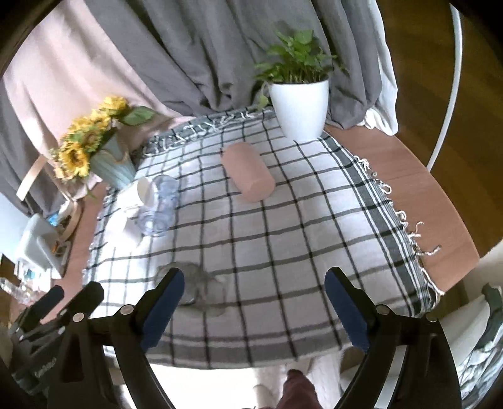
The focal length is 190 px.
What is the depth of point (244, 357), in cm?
20.8
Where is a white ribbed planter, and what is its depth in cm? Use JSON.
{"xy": [301, 105], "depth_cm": 34.9}
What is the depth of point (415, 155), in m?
0.348
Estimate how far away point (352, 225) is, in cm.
28.5
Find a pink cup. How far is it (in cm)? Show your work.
Location: (243, 164)
Endpoints: (233, 181), (263, 162)
Size in pixels = sqrt((263 - 233)^2 + (181 - 162)^2) = 36 px
Real size: about 6.4 cm
Depth = focal length * real size / size in pixels = 190 * 6.4 / 36 = 33.8 cm
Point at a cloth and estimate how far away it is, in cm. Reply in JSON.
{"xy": [327, 215], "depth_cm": 30.7}
